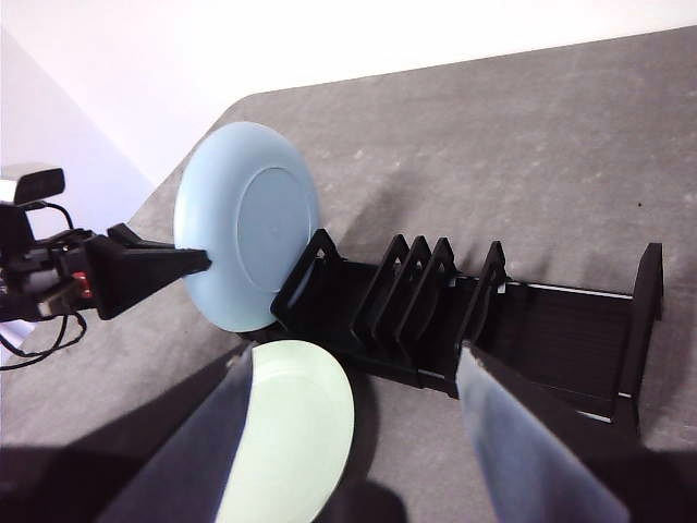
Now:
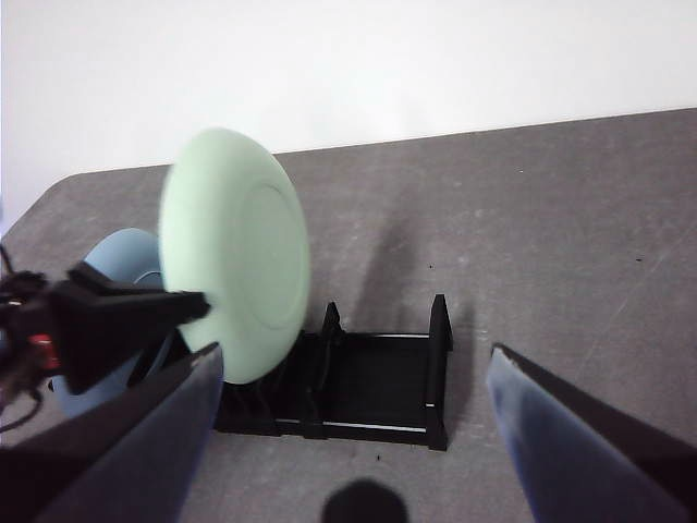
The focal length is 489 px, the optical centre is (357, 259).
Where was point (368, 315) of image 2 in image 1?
[544, 261]
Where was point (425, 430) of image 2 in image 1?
[610, 421]
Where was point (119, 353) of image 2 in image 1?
moved
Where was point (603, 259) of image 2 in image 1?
out of view
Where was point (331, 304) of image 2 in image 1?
[496, 244]
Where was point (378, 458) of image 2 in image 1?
hidden
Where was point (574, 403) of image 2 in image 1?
on the gripper
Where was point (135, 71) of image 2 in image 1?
out of view
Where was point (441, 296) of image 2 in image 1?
[657, 246]
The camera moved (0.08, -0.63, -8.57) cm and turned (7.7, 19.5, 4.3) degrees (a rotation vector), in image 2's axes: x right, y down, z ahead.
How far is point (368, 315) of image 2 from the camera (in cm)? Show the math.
Match in image 1: (544, 261)
Lens distortion: small
Corrected for the turn = (544, 261) rotated by (-7.7, -19.5, -4.3) degrees = (372, 318)
Shift in x = 372 - 368 = 4 px, too small to triangulate
Depth ≈ 57.7 cm
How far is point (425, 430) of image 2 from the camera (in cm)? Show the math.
Match in image 1: (610, 421)
Lens distortion: small
Corrected for the turn = (610, 421) rotated by (-7.7, -19.5, -4.3) degrees = (444, 463)
Shift in y = 463 - 430 = 33 px
Pixels from centre = 463 - 259 = 204 px
Depth = (focal length × move down - pixels from centre × move ahead) / shift = (489 × (-0.63) - 204 × (-8.57)) / 33 = (-308.07 - (-1748.28)) / 33 = 1440.21 / 33 = 43.6 cm
